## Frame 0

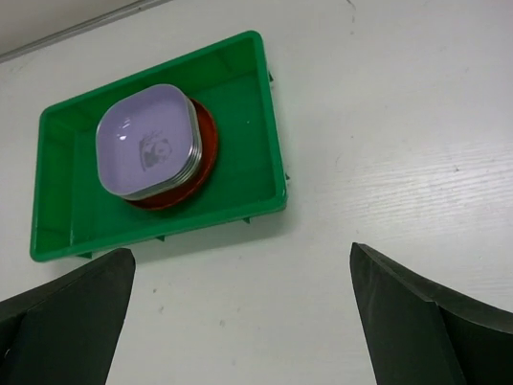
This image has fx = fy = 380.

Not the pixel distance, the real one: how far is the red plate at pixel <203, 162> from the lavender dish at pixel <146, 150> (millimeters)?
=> 93
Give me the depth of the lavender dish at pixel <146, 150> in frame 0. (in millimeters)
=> 529
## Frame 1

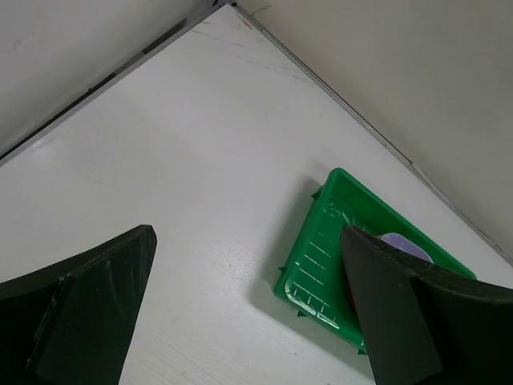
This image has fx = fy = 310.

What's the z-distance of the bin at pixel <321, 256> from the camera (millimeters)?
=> 526
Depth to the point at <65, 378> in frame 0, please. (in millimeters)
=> 94
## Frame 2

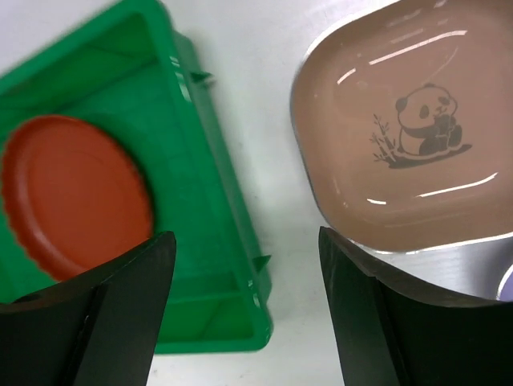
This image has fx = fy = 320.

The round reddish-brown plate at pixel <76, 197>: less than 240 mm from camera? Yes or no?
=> No.
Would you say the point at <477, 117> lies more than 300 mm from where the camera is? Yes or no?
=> No.
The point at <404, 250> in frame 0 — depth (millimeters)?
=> 410
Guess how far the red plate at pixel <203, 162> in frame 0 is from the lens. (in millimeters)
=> 496
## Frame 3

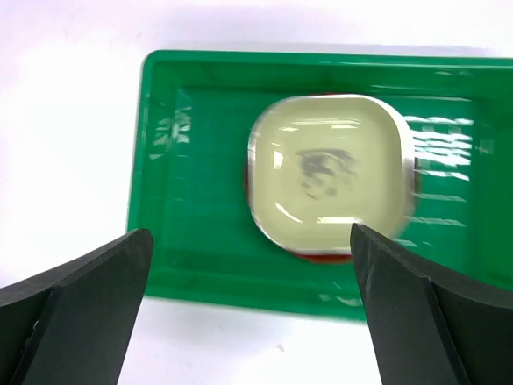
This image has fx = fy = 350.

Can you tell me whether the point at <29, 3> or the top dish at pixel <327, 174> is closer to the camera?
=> top dish at pixel <327, 174>
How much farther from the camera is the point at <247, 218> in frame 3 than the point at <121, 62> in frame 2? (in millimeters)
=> 127
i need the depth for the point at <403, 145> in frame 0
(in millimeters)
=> 445
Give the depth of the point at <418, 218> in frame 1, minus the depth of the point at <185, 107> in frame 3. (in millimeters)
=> 280
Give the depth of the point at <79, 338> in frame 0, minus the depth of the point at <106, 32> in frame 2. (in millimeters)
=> -100
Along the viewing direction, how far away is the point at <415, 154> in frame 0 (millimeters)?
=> 437
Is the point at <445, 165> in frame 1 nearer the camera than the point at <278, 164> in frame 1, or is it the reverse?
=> point at <278, 164> in frame 1
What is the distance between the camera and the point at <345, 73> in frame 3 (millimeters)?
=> 326
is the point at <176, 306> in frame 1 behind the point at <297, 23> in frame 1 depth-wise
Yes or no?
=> No.
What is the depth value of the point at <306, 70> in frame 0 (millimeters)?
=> 521
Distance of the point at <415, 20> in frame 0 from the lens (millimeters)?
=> 490
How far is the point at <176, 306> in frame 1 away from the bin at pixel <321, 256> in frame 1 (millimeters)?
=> 246
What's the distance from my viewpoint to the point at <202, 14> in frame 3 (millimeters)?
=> 396
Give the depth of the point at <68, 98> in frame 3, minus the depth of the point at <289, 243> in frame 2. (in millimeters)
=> 156
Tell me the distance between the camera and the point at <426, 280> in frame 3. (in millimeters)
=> 84
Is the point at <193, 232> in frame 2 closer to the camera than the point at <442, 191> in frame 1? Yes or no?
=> Yes.
